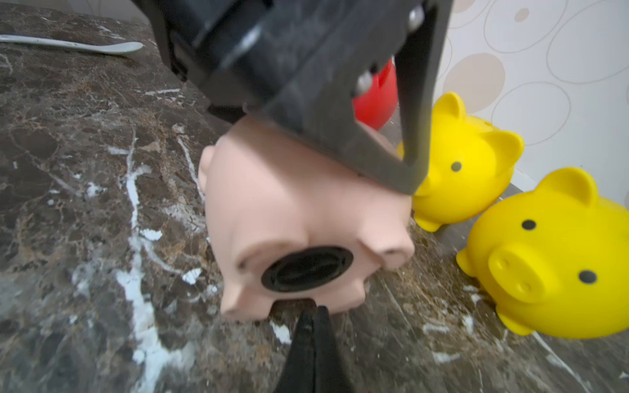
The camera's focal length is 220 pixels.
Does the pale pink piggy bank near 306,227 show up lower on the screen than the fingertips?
No.

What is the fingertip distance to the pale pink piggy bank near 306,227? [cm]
4.3 centimetres.

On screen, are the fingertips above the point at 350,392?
Yes.

